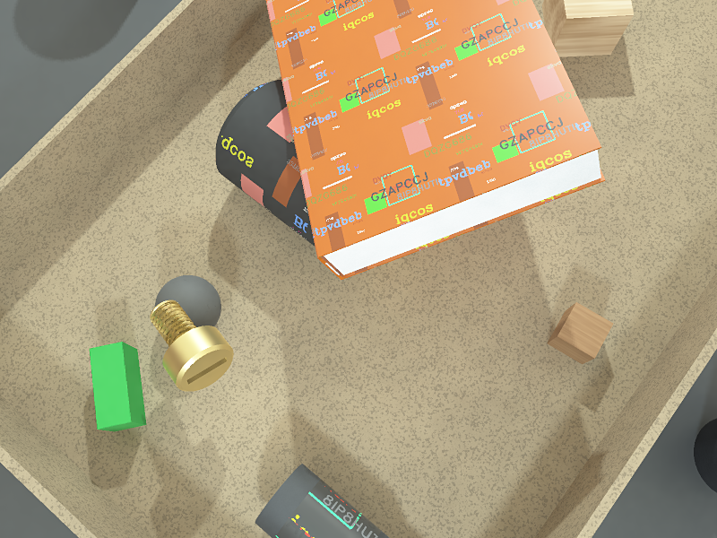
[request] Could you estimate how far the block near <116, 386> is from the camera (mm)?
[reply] Roughly 421 mm from the viewpoint.
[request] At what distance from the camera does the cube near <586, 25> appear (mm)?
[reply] Depth: 480 mm.
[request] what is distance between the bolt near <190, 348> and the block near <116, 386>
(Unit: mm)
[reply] The distance is about 77 mm.
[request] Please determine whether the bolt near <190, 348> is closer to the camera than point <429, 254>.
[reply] Yep
